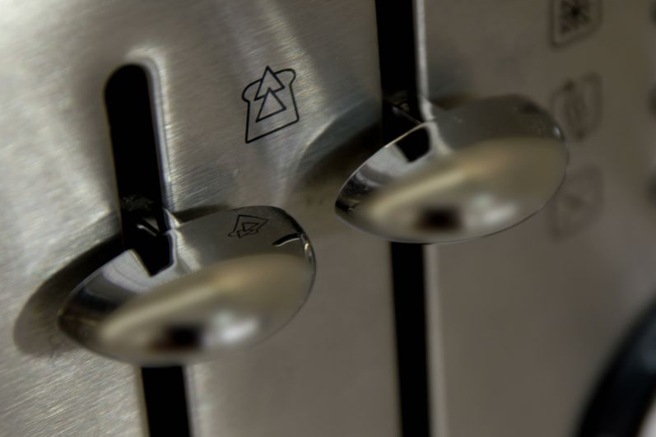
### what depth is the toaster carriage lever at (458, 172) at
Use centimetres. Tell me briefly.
23.1 cm, roughly.

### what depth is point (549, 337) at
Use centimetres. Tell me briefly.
28.6 cm, roughly.

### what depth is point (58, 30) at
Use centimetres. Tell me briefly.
20.7 cm, roughly.

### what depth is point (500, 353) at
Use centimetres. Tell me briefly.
27.9 cm, roughly.

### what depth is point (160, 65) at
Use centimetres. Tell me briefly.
21.6 cm, roughly.

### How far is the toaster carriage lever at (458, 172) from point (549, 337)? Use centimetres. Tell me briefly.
About 6.3 cm.

